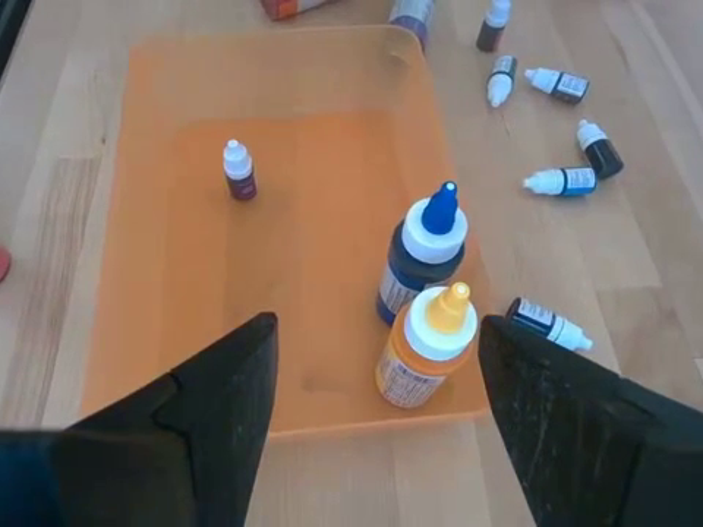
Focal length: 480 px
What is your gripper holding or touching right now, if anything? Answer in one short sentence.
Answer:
My gripper doesn't appear to be holding anything; its fingers are open.
What's the distance from my viewpoint to the spot at (192, 123)?
Answer:
Close to 35.6 cm.
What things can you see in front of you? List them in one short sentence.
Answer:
I can see an orange tray, two larger bottles with white caps, and several small dropper bottles on a wooden table, along with my black gripper fingers.
When you look at this photo, can you tell me which of the two, the spot at (196, 239) or the spot at (651, 41), is positioned farther away from the camera that took it?
Answer:
It's the spot at (651, 41).
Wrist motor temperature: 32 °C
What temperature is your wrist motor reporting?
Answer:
32 °C
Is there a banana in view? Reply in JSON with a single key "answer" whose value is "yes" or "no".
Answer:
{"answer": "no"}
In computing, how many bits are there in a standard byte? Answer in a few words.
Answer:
Eight bits
I want to know how far the tiny dropper at (236, 167) is from the camera.
Answer:
The camera is 29.3 cm from the tiny dropper at (236, 167).
Report the depth value at the spot at (258, 249).
Answer:
Roughly 30.8 cm.
